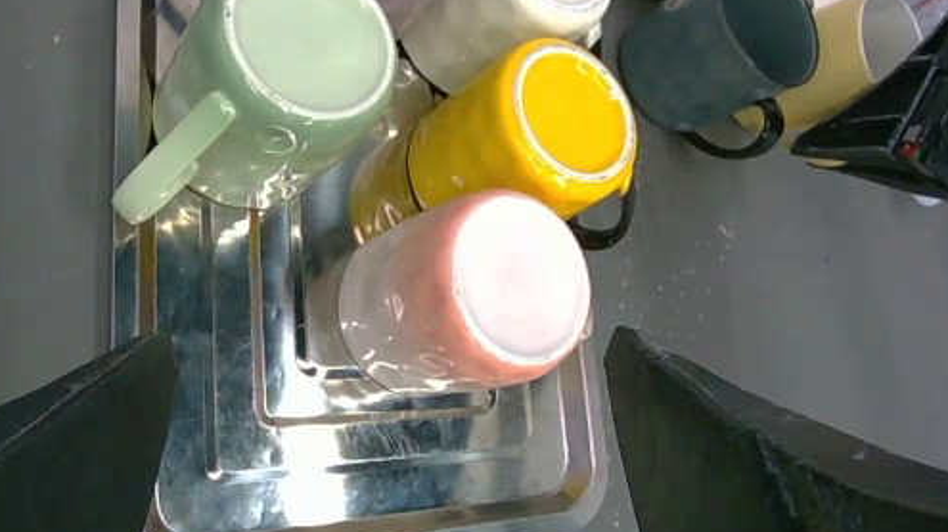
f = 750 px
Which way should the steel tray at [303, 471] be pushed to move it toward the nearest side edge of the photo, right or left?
Left
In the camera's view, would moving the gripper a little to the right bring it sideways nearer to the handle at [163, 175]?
No
